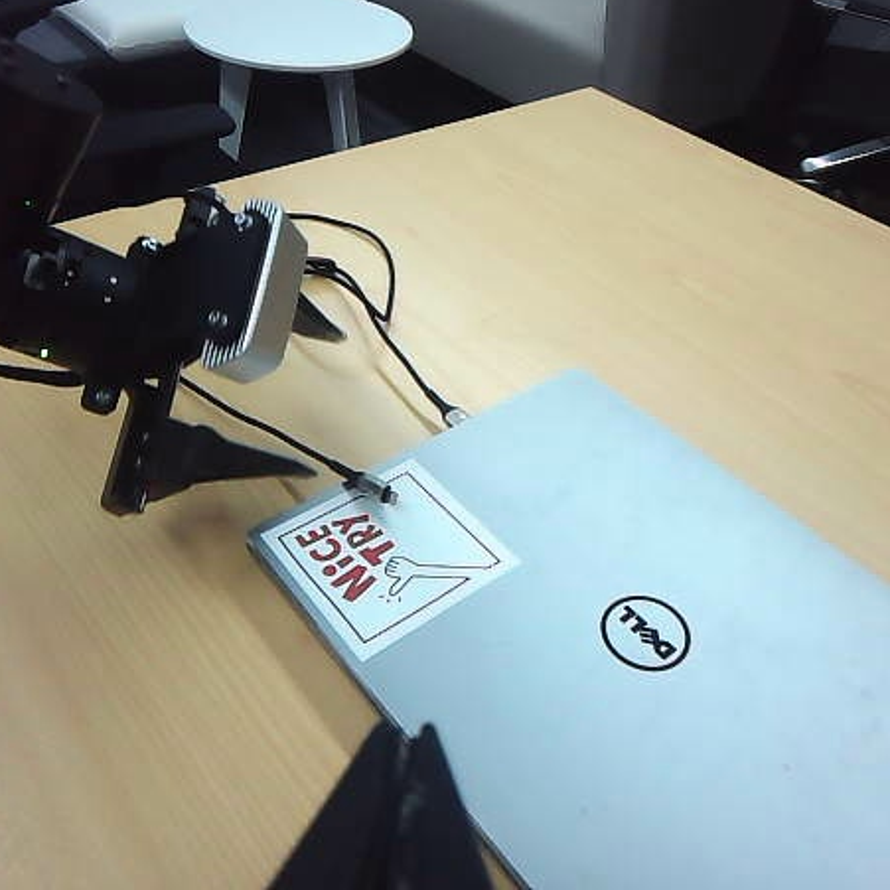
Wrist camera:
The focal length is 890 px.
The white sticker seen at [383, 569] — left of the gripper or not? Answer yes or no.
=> Yes.
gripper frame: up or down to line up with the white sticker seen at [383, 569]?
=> Down.
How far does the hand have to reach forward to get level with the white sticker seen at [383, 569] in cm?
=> 25.6 centimeters.
